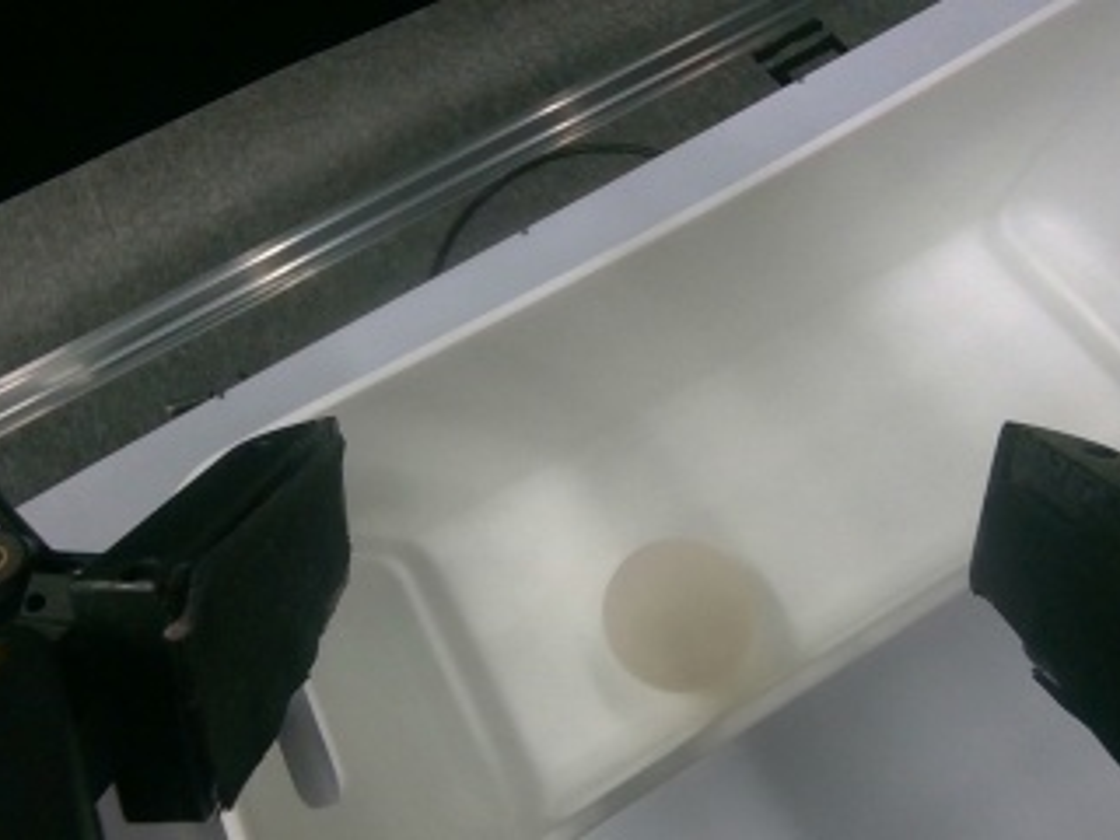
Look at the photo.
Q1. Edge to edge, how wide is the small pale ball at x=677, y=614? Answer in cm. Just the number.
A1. 4.5

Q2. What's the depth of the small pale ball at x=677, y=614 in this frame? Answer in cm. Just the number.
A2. 22.8

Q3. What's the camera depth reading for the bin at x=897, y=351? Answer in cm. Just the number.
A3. 24.8

